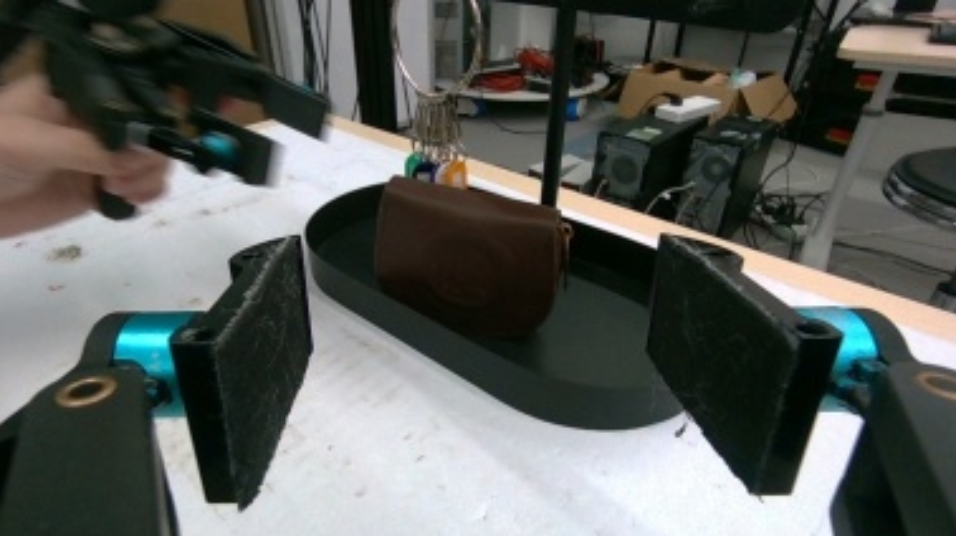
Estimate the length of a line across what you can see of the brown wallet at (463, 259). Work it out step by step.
Real size: about 10.5 cm
Endpoints: (378, 245), (562, 277)
Size in pixels = sqrt((562 - 378)^2 + (277 - 245)^2) = 187 px
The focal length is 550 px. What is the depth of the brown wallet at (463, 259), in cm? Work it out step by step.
Depth = focal length * real size / size in pixels = 550 * 10.5 / 187 = 30.9 cm
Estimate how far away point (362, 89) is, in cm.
144.8
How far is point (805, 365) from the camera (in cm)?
7.3
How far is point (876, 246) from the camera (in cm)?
165.8
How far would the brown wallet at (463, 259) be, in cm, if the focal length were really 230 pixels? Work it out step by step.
Depth = focal length * real size / size in pixels = 230 * 10.5 / 187 = 12.9 cm
